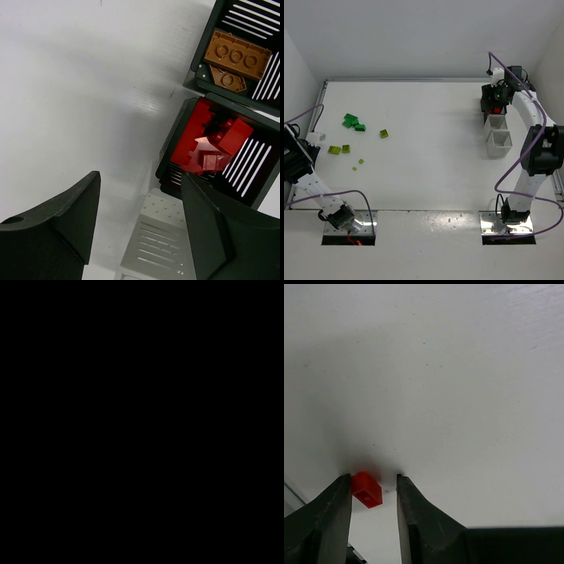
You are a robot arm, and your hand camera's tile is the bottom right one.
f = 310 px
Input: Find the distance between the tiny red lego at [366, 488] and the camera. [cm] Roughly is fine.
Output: 14 cm
